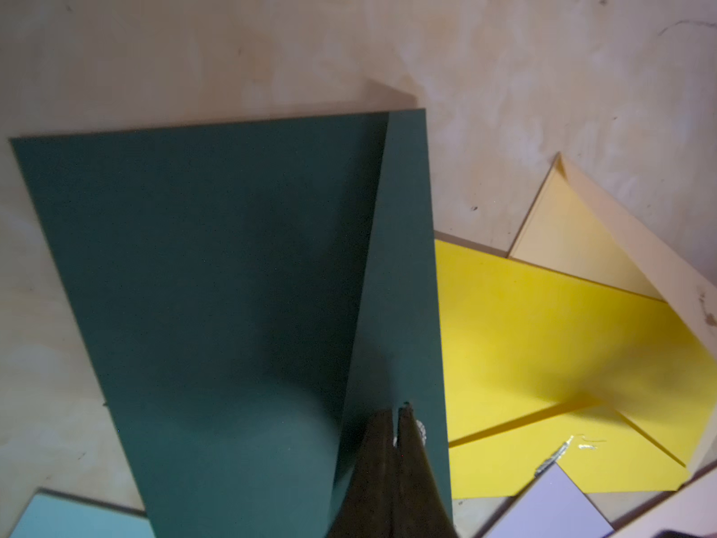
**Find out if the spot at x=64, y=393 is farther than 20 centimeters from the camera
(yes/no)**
no

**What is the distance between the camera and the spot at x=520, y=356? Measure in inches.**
5 inches

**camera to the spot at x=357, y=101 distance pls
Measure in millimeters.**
94 millimeters

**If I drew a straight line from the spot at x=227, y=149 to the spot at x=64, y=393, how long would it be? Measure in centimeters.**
8 centimeters

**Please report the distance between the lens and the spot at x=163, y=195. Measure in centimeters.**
9 centimeters

